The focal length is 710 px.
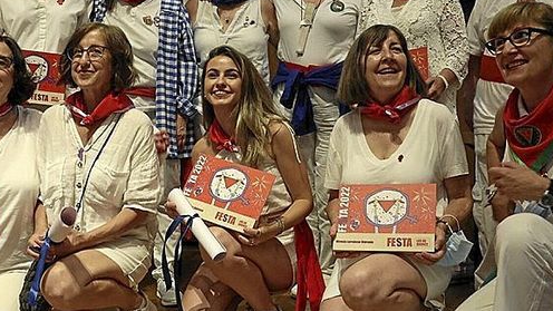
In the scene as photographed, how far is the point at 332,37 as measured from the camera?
3.02m

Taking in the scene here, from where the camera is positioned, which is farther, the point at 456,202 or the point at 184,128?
the point at 184,128

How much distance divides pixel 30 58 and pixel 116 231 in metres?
0.87

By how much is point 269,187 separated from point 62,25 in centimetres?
129

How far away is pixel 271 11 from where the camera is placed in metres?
3.14

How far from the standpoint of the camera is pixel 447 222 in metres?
2.20

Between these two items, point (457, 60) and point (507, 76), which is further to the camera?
point (457, 60)

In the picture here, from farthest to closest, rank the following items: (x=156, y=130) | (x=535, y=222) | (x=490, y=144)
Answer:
(x=156, y=130) → (x=490, y=144) → (x=535, y=222)

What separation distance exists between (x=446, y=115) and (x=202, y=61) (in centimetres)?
117

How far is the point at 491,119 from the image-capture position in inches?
116

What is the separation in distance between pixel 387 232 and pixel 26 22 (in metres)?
1.81

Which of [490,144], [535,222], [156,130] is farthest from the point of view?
[156,130]

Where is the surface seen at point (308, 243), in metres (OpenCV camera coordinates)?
(0.11, 0.31, 2.52)

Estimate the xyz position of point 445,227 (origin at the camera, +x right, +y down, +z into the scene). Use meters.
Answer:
(0.51, 0.22, 2.18)

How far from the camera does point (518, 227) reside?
1.86m

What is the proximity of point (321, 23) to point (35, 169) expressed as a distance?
4.30ft

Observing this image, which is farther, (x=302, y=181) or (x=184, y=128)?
(x=184, y=128)

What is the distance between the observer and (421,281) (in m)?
2.23

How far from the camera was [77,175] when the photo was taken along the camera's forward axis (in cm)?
238

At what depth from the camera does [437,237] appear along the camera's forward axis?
2.15 metres

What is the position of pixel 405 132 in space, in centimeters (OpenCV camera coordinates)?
(42, -8, 235)

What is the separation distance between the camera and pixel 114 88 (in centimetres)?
248

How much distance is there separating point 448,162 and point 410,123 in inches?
6.9
